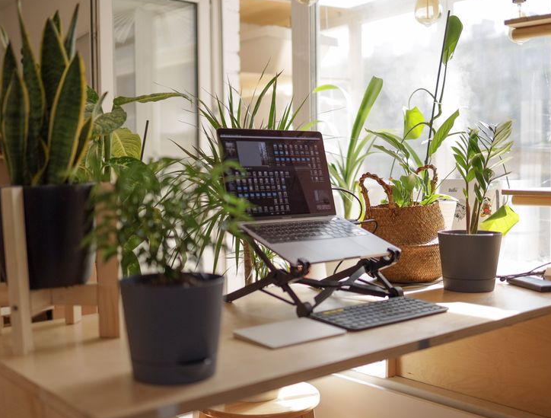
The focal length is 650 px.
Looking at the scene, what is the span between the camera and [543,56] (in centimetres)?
223

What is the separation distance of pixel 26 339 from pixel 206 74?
2652 mm

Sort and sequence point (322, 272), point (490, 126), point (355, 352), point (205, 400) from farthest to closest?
point (322, 272) → point (490, 126) → point (355, 352) → point (205, 400)

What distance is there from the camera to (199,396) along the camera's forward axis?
0.92 meters

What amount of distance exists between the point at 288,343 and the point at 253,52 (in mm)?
2817

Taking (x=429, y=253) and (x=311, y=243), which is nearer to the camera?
(x=311, y=243)

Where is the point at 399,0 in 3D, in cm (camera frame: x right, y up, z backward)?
(52, 88, -276)

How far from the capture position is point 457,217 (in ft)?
6.97

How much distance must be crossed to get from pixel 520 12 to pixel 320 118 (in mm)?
1251

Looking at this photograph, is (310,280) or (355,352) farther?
(310,280)

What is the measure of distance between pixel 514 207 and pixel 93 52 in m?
2.16

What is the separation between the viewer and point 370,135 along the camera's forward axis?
2597 mm

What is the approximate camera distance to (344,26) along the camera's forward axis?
300 centimetres

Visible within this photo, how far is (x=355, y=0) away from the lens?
2.95 m

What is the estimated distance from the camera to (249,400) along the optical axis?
191cm

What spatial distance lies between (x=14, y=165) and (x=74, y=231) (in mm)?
165

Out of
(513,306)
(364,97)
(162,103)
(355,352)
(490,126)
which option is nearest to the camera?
(355,352)

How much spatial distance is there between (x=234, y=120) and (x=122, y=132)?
41 cm

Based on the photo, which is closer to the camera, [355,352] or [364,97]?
[355,352]

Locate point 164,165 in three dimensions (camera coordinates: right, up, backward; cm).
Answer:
(-18, 7, -108)

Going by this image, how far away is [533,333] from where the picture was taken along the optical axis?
6.00 feet

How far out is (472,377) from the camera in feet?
6.48

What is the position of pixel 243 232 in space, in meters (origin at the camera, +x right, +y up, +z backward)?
(-0.08, -0.05, -1.52)
